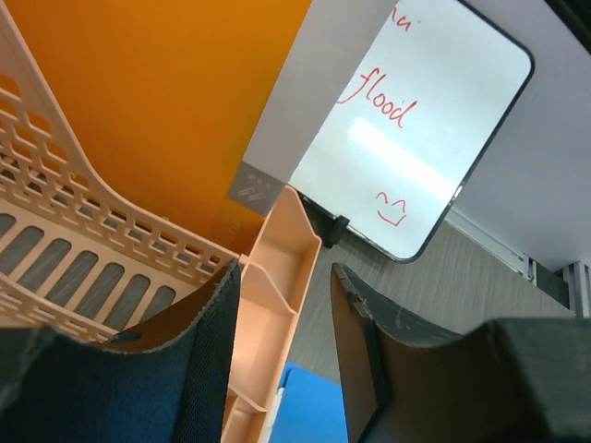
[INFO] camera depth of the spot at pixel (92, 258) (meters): 0.302
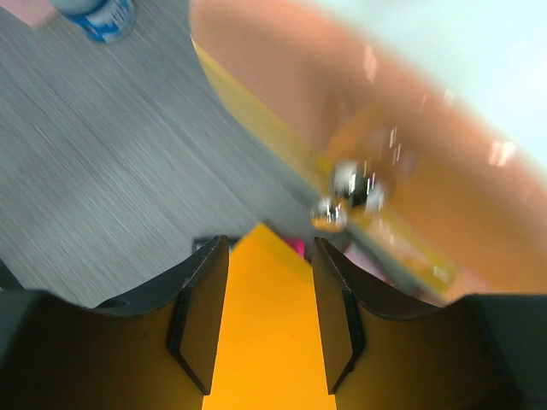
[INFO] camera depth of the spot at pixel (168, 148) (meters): 0.343
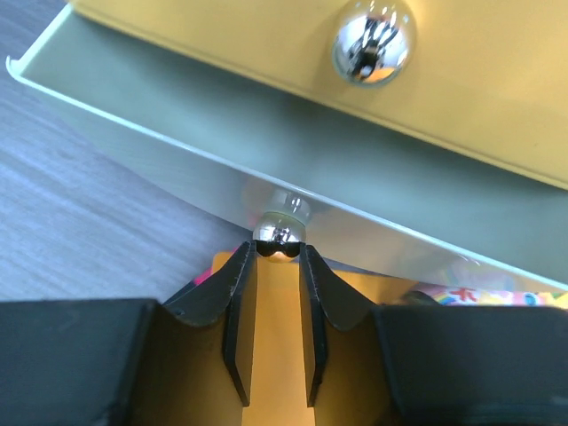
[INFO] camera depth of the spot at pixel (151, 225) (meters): 0.203
